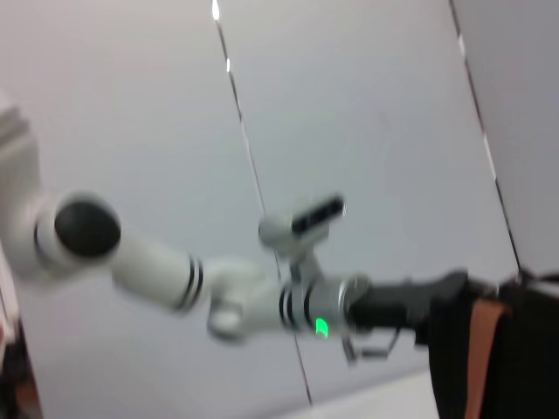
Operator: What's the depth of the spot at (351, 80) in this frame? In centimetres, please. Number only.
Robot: 89.5
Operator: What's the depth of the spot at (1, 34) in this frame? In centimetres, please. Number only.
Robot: 81.0
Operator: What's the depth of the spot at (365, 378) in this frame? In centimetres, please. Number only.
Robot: 86.8
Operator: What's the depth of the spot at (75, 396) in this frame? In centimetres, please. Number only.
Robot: 81.8
